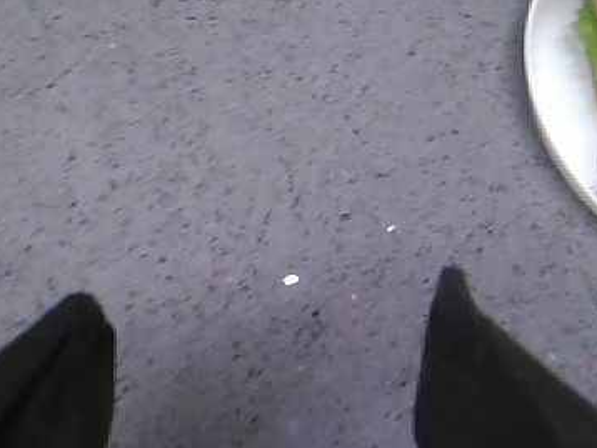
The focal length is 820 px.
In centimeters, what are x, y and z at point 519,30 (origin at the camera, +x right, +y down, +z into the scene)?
(9.8, -8.5, 35.9)

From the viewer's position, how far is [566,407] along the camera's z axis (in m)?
0.090

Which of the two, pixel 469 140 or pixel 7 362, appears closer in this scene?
pixel 7 362

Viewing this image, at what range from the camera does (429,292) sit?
314 millimetres

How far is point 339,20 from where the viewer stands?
351 mm

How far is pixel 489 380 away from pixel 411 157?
0.772 feet

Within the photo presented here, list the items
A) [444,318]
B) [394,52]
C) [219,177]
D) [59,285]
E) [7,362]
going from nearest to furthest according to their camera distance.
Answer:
[7,362], [444,318], [59,285], [219,177], [394,52]

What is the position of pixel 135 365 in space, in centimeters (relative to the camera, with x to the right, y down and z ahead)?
(-5.8, 5.0, 29.4)

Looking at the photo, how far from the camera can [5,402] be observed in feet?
0.284

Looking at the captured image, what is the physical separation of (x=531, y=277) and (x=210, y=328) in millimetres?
124

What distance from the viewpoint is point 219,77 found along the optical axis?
336mm

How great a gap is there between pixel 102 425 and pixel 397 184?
0.738 ft

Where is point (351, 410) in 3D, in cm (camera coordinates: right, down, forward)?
(1.9, 6.6, 29.6)

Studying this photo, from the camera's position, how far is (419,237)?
321mm

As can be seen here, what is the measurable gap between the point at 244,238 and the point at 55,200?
0.073 m

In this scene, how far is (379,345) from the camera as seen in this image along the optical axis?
30.5 centimetres

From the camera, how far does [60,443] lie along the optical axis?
9.9 cm

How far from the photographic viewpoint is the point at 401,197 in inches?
12.83

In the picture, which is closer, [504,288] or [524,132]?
[504,288]

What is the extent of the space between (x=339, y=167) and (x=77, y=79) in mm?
112

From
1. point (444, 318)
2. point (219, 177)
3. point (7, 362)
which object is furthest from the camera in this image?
point (219, 177)

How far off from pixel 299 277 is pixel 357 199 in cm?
4.0

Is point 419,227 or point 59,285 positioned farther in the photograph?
point 419,227
